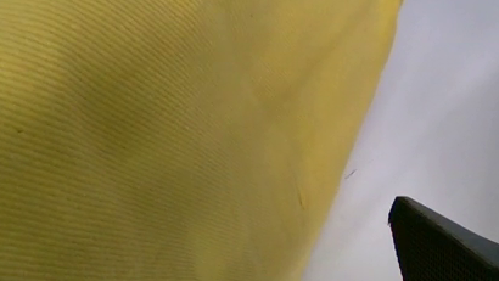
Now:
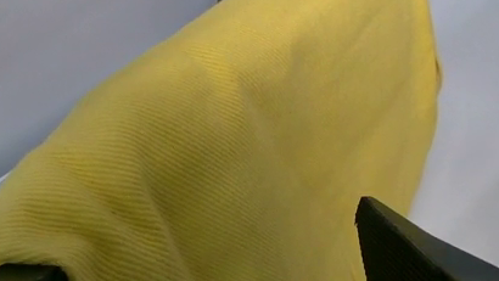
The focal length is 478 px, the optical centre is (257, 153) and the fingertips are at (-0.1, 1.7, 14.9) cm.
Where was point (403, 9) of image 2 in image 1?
out of view
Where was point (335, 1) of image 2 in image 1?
out of view
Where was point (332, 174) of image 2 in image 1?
[290, 88]
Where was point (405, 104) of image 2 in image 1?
[369, 16]
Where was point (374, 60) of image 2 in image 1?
out of view
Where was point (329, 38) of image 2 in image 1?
out of view
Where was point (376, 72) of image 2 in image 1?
out of view
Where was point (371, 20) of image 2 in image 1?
out of view
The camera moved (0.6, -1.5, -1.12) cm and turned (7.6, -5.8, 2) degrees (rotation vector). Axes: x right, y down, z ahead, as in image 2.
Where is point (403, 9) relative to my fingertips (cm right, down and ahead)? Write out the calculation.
Same point in image 1: out of view, so can't triangulate
Estimated depth ≈ 22.4 cm
Right of the camera = (x − centre x) × depth ÷ focal length = (403 − 257) × 22.4 ÷ 478 = 6.8 cm
Down from the camera = (y − centre y) × depth ÷ focal length = (9 − 153) × 22.4 ÷ 478 = -6.7 cm
From the fingertips = (right, down, depth) − fingertips = (6.8, -6.7, 22.4) − (-0.1, 1.7, 14.9) = (6.9, -8.4, 7.5) cm
Is that point where the fingertips would close? no
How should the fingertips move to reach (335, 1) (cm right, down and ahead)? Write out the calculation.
Same point in image 1: out of view, so can't triangulate
Estimated depth ≈ 17.6 cm
Right of the camera = (x − centre x) × depth ÷ focal length = (335 − 257) × 17.6 ÷ 478 = 2.9 cm
Down from the camera = (y − centre y) × depth ÷ focal length = (1 − 153) × 17.6 ÷ 478 = -5.6 cm
From the fingertips = (right, down, depth) − fingertips = (2.9, -5.6, 17.6) − (-0.1, 1.7, 14.9) = (3.0, -7.3, 2.7) cm
Is that point where the fingertips would close? no
